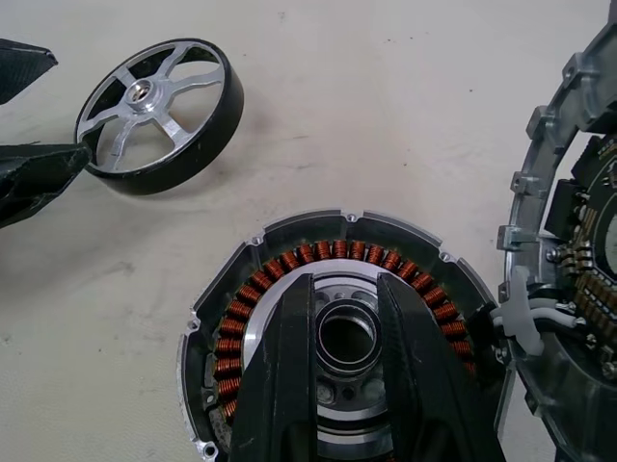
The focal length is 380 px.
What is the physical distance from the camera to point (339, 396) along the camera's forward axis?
89 mm

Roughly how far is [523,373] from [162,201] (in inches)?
5.83

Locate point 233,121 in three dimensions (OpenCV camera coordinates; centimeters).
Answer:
(-3.2, -4.8, 16.9)

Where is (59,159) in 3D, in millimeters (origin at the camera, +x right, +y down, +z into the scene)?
(-81, -23, 124)

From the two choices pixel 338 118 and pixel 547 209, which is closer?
pixel 547 209

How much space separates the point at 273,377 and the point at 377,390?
3.5cm

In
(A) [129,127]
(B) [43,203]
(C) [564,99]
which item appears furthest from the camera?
(A) [129,127]

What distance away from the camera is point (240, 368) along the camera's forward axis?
104 mm

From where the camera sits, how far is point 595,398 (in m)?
0.068

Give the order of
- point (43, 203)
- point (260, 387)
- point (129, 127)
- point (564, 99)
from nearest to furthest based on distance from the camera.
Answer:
point (260, 387)
point (564, 99)
point (43, 203)
point (129, 127)

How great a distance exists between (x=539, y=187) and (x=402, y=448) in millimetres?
72

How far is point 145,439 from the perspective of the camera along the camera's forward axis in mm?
111

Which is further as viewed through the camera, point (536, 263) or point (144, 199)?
point (144, 199)

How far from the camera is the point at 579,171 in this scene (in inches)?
3.43

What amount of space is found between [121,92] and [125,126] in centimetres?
3.2

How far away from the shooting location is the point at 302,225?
12.6 centimetres

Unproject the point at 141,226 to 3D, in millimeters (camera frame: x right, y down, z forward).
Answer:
(-69, -1, 160)

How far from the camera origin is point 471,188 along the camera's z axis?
16.4 centimetres

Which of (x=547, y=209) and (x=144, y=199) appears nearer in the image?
(x=547, y=209)

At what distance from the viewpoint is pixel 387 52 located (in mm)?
232

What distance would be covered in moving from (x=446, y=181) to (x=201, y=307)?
118 millimetres

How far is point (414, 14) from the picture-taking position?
0.261 metres

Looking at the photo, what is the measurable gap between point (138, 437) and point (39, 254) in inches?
3.52
